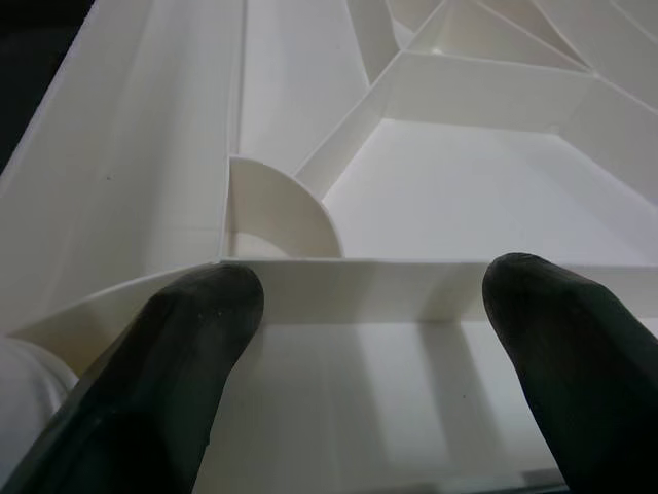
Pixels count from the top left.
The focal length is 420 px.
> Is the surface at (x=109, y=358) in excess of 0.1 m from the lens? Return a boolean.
False
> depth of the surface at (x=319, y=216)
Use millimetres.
From where the picture was taken, the surface at (x=319, y=216) is about 132 mm away.
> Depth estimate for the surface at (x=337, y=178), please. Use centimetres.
The range from the camera to the surface at (x=337, y=178) is 16.8 cm.
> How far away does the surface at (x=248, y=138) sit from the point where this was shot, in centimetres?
The estimated depth of the surface at (x=248, y=138) from the camera is 17.3 cm.
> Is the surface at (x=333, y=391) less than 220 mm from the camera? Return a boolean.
True
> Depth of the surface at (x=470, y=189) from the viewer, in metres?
In camera coordinates, the surface at (x=470, y=189) has a depth of 0.181 m.
